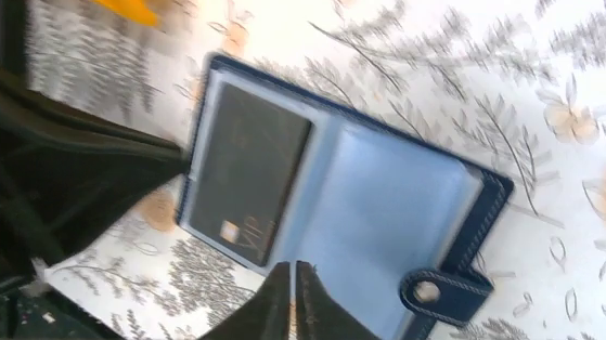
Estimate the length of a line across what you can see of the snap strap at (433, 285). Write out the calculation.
Physical size ~ 3.6 cm
Opposite edges: (406, 275), (482, 304)
Apparent size = sqrt((482 - 406)**2 + (304 - 275)**2) = 81 px
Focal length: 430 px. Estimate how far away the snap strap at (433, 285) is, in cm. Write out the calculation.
Depth = focal length * physical size / apparent size = 430 * 3.6 / 81 = 19.1 cm
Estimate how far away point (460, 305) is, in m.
0.179
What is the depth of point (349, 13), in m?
0.186
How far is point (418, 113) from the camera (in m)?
0.185
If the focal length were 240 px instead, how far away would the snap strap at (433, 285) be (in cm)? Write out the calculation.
Depth = focal length * physical size / apparent size = 240 * 3.6 / 81 = 10.7 cm
